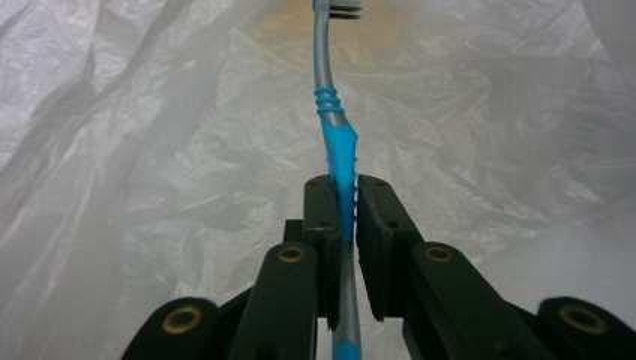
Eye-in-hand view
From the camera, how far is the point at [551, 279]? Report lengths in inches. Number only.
7.2
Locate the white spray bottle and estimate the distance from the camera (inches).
no white spray bottle in view
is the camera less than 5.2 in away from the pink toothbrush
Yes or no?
can't see any pink toothbrush
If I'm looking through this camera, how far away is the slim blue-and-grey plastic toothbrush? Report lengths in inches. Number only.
3.5
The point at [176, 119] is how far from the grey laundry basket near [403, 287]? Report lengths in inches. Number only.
not in view
